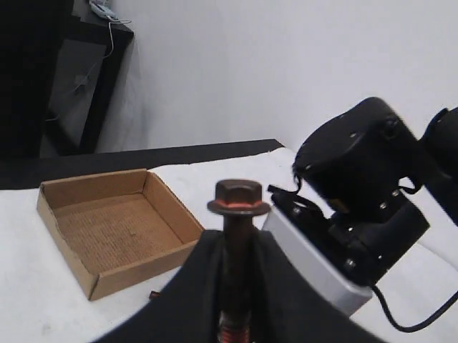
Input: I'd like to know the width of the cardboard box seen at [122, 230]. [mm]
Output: 167 millimetres.
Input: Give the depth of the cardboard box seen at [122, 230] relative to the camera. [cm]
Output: 46.5 centimetres.
